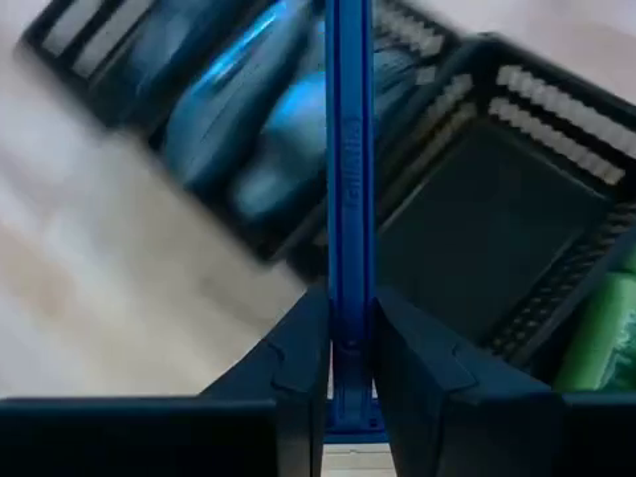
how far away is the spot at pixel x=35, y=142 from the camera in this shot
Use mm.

About 319 millimeters.

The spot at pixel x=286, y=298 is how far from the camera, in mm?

I'd estimate 255 millimeters.

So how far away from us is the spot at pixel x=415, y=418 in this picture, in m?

0.073 meters.

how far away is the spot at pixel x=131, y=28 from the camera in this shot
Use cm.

29.6 centimeters from the camera.

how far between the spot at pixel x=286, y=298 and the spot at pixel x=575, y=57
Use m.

Roughly 0.219 meters.

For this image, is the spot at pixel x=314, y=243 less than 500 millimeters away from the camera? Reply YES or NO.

YES.

